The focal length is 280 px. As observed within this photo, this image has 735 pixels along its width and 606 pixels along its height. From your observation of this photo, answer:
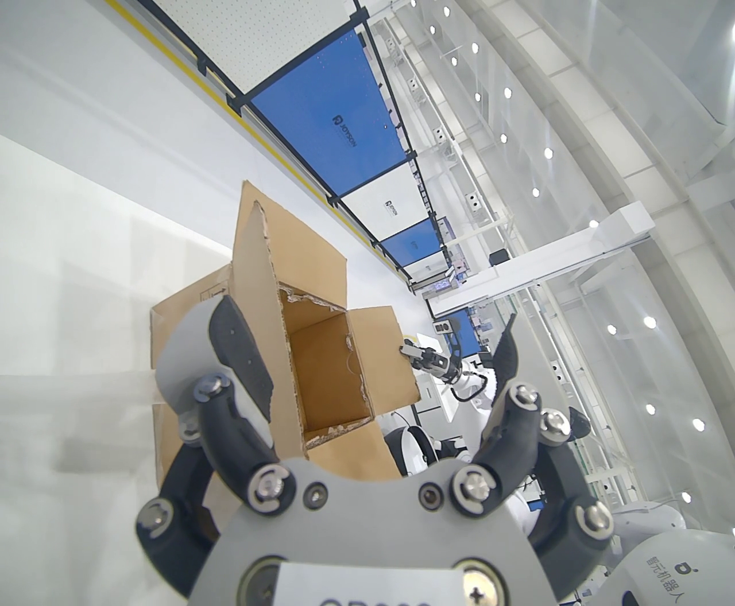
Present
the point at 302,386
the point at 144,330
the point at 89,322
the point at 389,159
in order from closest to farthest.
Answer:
1. the point at 89,322
2. the point at 144,330
3. the point at 302,386
4. the point at 389,159

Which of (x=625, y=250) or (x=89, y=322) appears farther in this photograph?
(x=625, y=250)

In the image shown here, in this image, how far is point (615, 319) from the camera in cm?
755.1

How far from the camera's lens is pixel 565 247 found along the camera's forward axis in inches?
268.15

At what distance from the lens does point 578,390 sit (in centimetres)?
774.5

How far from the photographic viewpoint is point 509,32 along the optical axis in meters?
7.330

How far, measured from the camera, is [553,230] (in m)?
7.831

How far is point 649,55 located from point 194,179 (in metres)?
9.360

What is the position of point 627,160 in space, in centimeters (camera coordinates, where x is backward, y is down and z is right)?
(-610.6, -340.2, 603.9)

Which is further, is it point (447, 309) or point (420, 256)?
point (447, 309)

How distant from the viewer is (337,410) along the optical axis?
0.567m

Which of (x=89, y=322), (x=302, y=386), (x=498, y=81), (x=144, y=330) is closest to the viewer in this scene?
(x=89, y=322)

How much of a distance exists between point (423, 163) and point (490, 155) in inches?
95.70

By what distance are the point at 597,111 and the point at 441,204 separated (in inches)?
175.50

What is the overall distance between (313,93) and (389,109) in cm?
70.1

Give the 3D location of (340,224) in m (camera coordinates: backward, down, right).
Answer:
(-3.486, -0.998, -0.426)

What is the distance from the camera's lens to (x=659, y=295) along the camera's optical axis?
619.7cm

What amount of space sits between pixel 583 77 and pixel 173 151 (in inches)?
392.00

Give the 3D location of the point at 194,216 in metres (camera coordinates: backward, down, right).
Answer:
(-1.317, -0.429, -0.885)

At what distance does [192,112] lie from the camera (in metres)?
1.559

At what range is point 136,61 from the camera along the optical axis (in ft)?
4.155

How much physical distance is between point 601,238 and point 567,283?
81.33 inches

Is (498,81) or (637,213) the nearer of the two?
(637,213)
